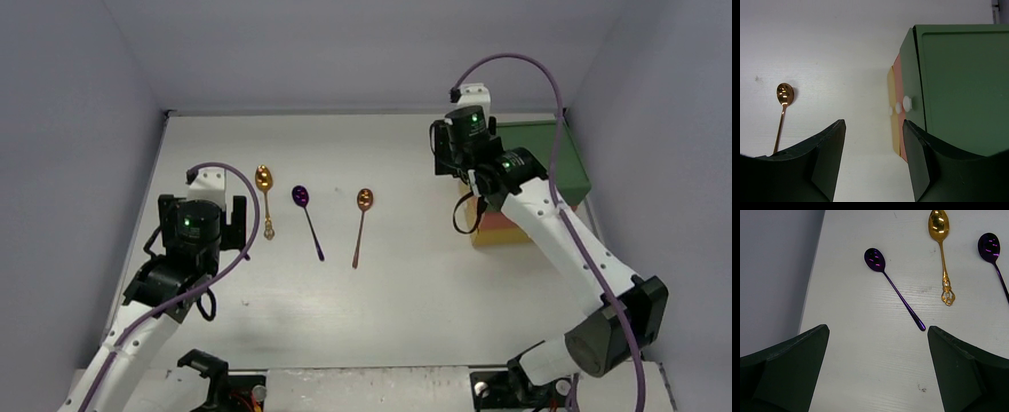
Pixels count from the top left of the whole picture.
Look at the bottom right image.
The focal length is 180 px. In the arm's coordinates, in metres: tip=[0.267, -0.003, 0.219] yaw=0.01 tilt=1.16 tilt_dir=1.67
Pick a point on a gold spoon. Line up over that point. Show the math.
Gold spoon: pixel (941, 250)
Spot straight below the gripper: (905, 345)
Error right in the picture ≈ 0.082 m
Error up in the picture ≈ 0.189 m
Picture right, in the arm's axes = (cos(yaw), sin(yaw)) = (cos(0.01), sin(0.01)) = (1.000, 0.010)
Picture up, in the arm's axes = (-sin(yaw), cos(yaw)) = (-0.010, 1.000)
Move = error right * picture right + error up * picture up = 0.082 * (1.000, 0.010) + 0.189 * (-0.010, 1.000) = (0.080, 0.190) m
Target = tip + move = (0.267, -0.003) + (0.080, 0.190) = (0.347, 0.187) m
Length of the move = sqrt(0.080^2 + 0.190^2) = 0.206 m
Lined up before moving (within 0.02 m)? 0.206 >= 0.02, so no
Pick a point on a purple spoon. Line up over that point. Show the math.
Purple spoon: pixel (1003, 282)
Spot straight below the gripper: (905, 345)
Error right in the picture ≈ 0.185 m
Error up in the picture ≈ 0.109 m
Picture right, in the arm's axes = (cos(yaw), sin(yaw)) = (cos(0.01), sin(0.01)) = (1.000, 0.010)
Picture up, in the arm's axes = (-sin(yaw), cos(yaw)) = (-0.010, 1.000)
Move = error right * picture right + error up * picture up = 0.185 * (1.000, 0.010) + 0.109 * (-0.010, 1.000) = (0.184, 0.111) m
Target = tip + move = (0.267, -0.003) + (0.184, 0.111) = (0.451, 0.108) m
Length of the move = sqrt(0.184^2 + 0.111^2) = 0.215 m
Lined up before moving (within 0.02 m)? 0.215 >= 0.02, so no
